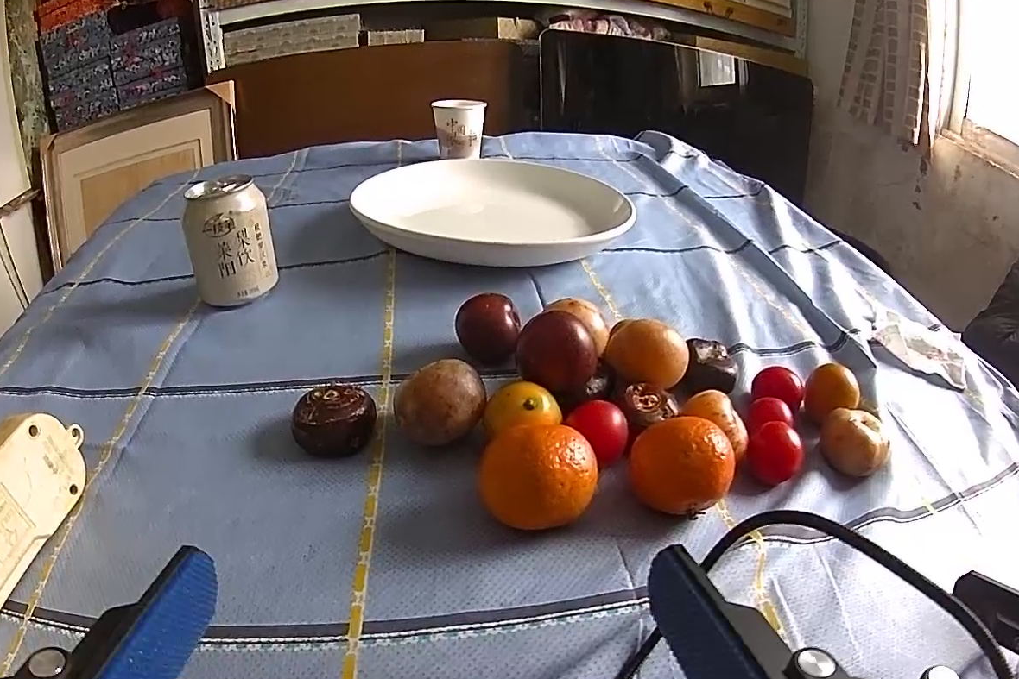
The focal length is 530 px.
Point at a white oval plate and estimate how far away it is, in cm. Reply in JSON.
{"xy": [465, 211], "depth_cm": 50.2}
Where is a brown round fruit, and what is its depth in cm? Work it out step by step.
Position in the image: (440, 402)
Edges: (401, 431), (479, 376)
Span in the image = √((479 − 401)² + (431 − 376)²) = 95 px
True span ≈ 4.4 cm
Distance = focal length × true span / span in the image = 530 × 4.4 / 95 = 24.5 cm
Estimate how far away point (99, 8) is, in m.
1.06
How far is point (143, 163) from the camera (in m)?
1.26
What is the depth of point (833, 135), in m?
1.22
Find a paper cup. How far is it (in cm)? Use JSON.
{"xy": [455, 118], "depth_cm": 62.3}
